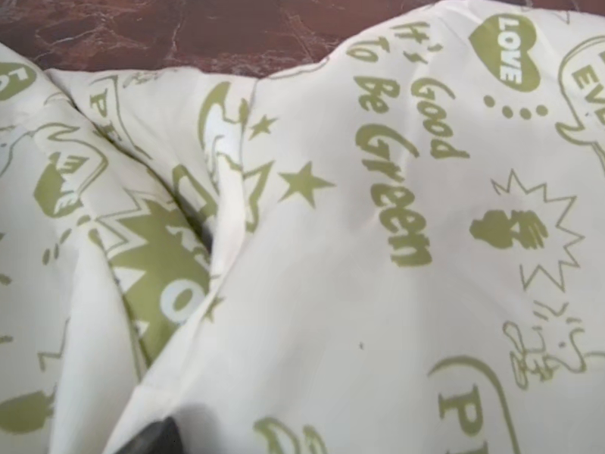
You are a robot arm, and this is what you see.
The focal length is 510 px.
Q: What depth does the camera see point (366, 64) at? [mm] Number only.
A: 135
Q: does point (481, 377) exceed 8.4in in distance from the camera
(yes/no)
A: No.
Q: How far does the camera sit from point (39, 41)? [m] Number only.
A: 0.273
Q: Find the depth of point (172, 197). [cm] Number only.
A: 17.2
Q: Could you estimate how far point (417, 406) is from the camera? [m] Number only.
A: 0.096
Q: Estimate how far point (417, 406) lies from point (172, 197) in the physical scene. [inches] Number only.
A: 4.1
